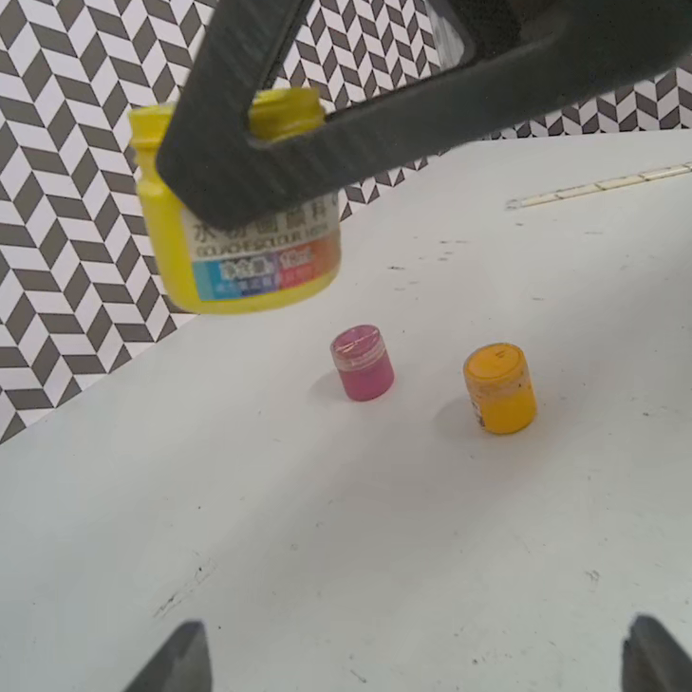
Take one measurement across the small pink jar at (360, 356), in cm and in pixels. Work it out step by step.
Physical size ≈ 4.5 cm
Opposite edges: (350, 329), (377, 398)
Size in pixels = √((377 - 350)² + (398 - 329)²) = 74 px
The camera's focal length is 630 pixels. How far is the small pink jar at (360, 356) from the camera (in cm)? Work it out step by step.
Distance = focal length × physical size / size in pixels = 630 × 4.5 / 74 = 38.3 cm
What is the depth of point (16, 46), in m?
0.511
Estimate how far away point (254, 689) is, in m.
0.245
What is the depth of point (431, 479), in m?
0.314
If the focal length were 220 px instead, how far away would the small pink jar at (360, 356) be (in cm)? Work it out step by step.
Distance = focal length × physical size / size in pixels = 220 × 4.5 / 74 = 13.4 cm
